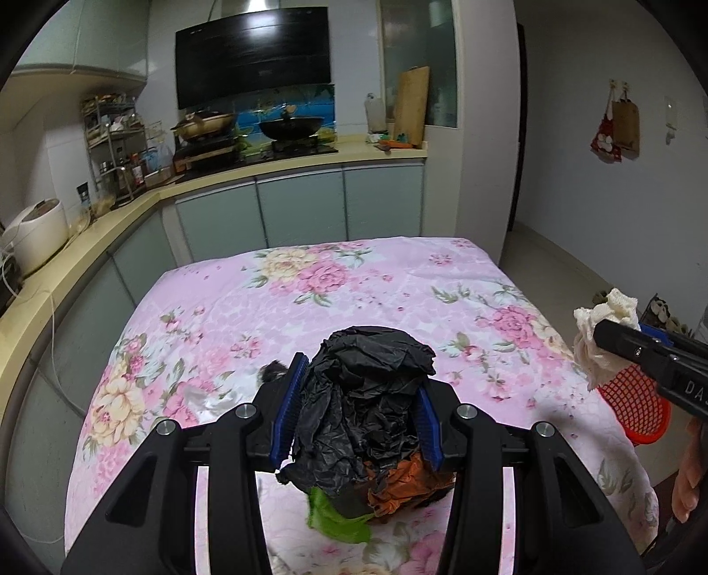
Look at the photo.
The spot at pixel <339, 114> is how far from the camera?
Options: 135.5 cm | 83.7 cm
135.5 cm
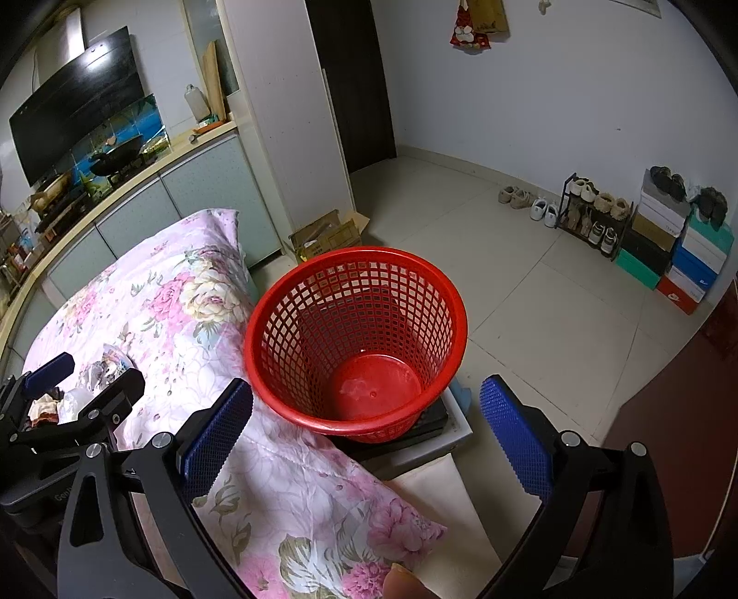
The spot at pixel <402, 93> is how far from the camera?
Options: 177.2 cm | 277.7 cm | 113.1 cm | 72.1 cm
177.2 cm
